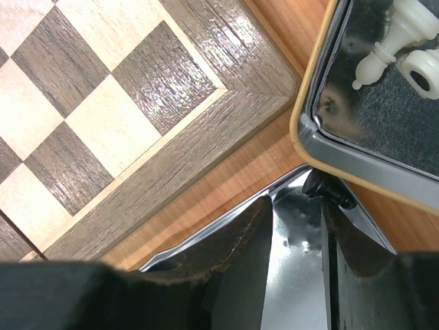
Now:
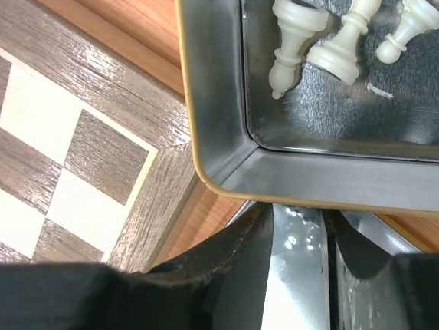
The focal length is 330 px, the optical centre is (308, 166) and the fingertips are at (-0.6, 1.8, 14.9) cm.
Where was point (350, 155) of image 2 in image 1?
[403, 166]
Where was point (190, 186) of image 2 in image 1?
[245, 138]
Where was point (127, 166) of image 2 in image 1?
[185, 96]
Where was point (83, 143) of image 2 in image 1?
[146, 56]
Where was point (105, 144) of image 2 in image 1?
[171, 65]
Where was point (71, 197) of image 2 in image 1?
[104, 109]
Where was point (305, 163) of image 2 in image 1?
[358, 159]
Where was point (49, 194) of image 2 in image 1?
[79, 97]
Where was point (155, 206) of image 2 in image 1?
[198, 146]
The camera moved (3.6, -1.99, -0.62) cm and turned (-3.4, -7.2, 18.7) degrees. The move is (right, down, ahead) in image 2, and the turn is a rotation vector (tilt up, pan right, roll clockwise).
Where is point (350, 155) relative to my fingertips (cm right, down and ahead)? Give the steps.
In image 1: (403, 166)
Lens distortion: small
Without the rotation = (403, 166) rotated by (3.4, 7.2, -18.7) degrees = (441, 107)
Disparity in x = 441 - 350 = 91 px
Pixels from centre = 441 - 308 = 133 px
Depth = (focal length × move right - pixels from centre × move ahead) / disparity = (330 × 3.6 - 133 × (-0.62)) / 91 = (1188 - (-82.46)) / 91 = 1270.46 / 91 = 14.0 cm
Right of the camera = (x - centre x) × depth / focal length = (350 - 308) × 14.0 / 330 = 1.8 cm
Down from the camera = (y - centre y) × depth / focal length = (155 - 166) × 14.0 / 330 = -0.5 cm
From the fingertips = (right, down, depth) - fingertips = (1.8, -0.5, 14.0) - (-0.6, 1.8, 14.9) = (2.4, -2.3, -0.9) cm
Between the fingers? no
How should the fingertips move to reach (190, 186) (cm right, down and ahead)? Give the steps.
In image 1: (245, 138)
Lens distortion: small
Without the rotation = (245, 138) rotated by (3.4, 7.2, -18.7) degrees = (278, 134)
Disparity in x = 278 - 190 = 88 px
Pixels from centre = 278 - 308 = -30 px
Depth = (focal length × move right - pixels from centre × move ahead) / disparity = (330 × 3.6 - (-30) × (-0.62)) / 88 = (1188 - 18.6) / 88 = 1169.4 / 88 = 13.3 cm
Right of the camera = (x - centre x) × depth / focal length = (190 - 308) × 13.3 / 330 = -4.8 cm
Down from the camera = (y - centre y) × depth / focal length = (186 - 166) × 13.3 / 330 = 0.8 cm
From the fingertips = (right, down, depth) - fingertips = (-4.8, 0.8, 13.3) - (-0.6, 1.8, 14.9) = (-4.2, -1.0, -1.6) cm
Between the fingers? no
